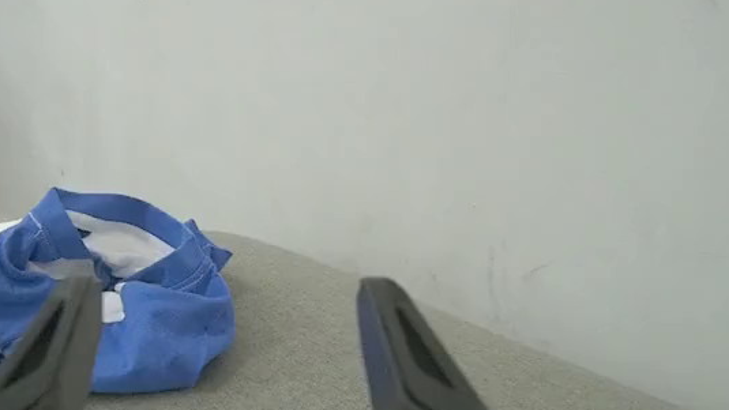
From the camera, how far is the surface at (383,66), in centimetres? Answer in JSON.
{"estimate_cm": 62.8}
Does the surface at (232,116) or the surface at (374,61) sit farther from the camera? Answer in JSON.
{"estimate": "surface at (232,116)"}
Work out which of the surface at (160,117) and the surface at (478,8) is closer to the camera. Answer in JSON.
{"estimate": "surface at (478,8)"}
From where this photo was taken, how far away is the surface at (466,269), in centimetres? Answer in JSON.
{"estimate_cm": 63.0}
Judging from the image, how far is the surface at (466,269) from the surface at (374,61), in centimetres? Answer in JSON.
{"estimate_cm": 20.5}
